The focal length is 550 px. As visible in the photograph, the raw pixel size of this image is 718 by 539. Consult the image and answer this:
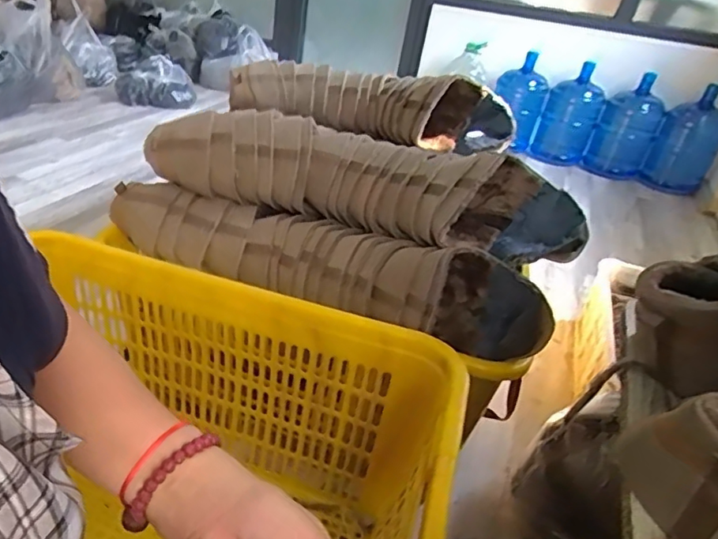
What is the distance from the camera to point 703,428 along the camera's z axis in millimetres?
394

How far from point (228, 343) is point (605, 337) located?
38.89 inches

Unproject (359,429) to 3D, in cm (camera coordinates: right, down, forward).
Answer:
(-0.2, 26.1, 88.8)

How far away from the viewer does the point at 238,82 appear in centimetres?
142.4

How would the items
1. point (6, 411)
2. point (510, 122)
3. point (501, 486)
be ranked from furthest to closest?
point (510, 122) > point (501, 486) > point (6, 411)

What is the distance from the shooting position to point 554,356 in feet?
5.369

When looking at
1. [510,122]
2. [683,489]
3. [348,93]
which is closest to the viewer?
[683,489]

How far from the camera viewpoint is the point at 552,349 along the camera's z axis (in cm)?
167.1

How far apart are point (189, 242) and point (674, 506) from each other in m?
0.775

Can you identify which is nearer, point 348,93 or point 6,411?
point 6,411

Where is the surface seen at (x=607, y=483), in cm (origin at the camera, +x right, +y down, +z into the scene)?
(36.6, 32.2, 86.4)

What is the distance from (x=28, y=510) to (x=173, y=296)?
2.282 ft

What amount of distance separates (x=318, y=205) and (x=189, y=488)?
75.6cm

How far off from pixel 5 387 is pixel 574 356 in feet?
5.412

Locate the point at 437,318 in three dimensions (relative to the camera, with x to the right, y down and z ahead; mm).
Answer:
(116, 75, 865)

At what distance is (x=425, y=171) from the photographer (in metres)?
0.916

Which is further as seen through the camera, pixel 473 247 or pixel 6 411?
pixel 473 247

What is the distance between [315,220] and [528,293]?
407 mm

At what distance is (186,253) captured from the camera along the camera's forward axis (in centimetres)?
94.1

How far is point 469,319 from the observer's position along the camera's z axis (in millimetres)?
859

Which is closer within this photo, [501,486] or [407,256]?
[407,256]

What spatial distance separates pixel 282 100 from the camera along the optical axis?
4.711 feet

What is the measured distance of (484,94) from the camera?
1.358 meters
